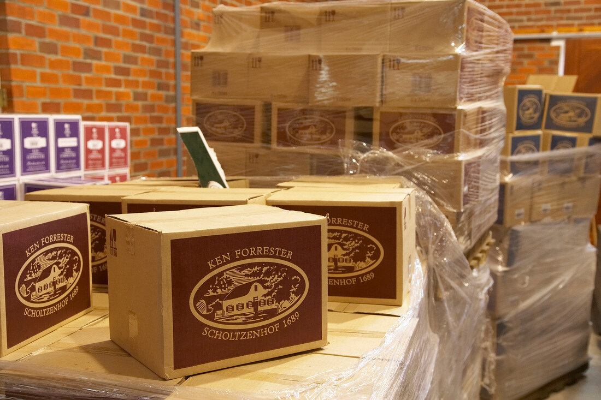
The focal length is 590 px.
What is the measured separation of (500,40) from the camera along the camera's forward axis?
247cm

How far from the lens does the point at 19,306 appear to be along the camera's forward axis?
1.16m

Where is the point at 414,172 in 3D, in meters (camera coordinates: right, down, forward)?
(0.41, -0.10, 2.10)

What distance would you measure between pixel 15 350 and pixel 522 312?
9.18 ft

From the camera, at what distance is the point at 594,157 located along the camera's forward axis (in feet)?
11.7

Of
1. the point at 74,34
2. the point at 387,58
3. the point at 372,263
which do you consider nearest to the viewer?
the point at 372,263

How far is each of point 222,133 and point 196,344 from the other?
138cm

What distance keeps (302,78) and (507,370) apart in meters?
2.07

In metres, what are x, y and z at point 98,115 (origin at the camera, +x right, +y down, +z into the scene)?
(-1.11, -0.46, 3.22)

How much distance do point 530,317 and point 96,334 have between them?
271 centimetres

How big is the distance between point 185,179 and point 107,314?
761mm

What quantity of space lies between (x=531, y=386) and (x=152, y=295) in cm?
293

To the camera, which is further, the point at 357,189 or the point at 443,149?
the point at 443,149

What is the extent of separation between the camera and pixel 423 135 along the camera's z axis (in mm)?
2098

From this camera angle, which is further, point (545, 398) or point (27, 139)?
point (545, 398)

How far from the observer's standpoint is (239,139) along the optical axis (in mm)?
2324

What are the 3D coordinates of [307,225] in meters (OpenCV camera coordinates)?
(0.01, 0.05, 1.16)

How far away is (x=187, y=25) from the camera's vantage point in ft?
13.0

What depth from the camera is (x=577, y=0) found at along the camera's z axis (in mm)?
6012

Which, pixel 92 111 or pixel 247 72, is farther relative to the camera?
pixel 92 111

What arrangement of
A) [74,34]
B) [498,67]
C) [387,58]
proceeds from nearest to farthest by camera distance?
1. [387,58]
2. [498,67]
3. [74,34]

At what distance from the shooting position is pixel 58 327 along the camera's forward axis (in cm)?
129

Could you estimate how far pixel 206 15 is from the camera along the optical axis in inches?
164
